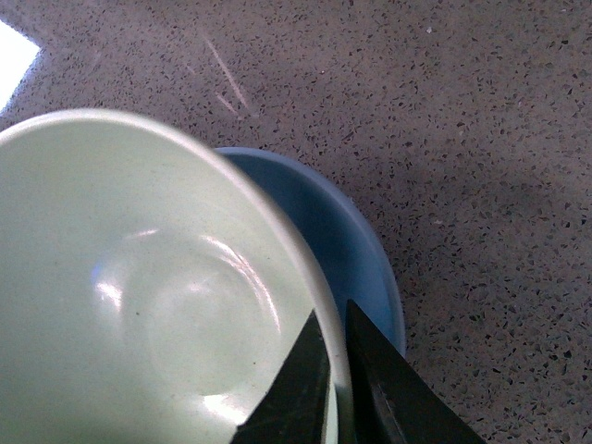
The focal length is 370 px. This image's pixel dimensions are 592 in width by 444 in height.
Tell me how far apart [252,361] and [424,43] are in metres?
0.169

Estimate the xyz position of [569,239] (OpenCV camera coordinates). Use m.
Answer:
(0.111, 0.005, 0.149)

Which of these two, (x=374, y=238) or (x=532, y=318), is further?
(x=532, y=318)

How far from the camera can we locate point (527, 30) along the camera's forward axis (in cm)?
17.0

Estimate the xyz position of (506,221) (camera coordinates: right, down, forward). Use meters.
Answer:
(0.090, -0.002, 0.156)

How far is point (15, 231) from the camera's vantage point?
0.414 feet

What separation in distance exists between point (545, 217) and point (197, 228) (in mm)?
141

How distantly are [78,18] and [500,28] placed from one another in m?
0.272

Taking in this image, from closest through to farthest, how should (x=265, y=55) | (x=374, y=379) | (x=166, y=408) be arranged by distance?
1. (x=374, y=379)
2. (x=166, y=408)
3. (x=265, y=55)

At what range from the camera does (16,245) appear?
129 mm

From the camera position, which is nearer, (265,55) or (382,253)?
(382,253)

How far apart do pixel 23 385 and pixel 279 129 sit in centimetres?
15.6

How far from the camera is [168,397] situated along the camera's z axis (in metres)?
0.140

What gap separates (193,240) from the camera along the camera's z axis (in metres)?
0.133

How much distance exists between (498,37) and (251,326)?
0.173 metres

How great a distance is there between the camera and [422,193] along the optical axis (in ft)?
0.552

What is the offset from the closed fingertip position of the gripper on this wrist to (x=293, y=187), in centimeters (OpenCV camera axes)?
(-0.9, -3.6, 2.6)

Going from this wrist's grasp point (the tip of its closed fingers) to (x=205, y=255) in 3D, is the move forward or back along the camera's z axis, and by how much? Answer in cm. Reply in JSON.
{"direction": "forward", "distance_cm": 3.3}

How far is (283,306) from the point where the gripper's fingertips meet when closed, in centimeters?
2.6

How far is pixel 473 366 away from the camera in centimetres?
15.0

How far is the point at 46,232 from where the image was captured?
5.15 inches

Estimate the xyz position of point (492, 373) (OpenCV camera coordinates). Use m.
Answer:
(0.079, 0.059, 0.148)

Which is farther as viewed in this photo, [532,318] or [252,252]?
[532,318]

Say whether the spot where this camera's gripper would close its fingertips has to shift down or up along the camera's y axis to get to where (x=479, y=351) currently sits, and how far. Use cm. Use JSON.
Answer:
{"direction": "down", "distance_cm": 2.9}

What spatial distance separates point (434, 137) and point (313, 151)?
5.8 centimetres

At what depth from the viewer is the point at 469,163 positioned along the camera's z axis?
16.5 centimetres

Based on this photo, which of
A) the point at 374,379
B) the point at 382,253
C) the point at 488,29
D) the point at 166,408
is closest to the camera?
the point at 374,379
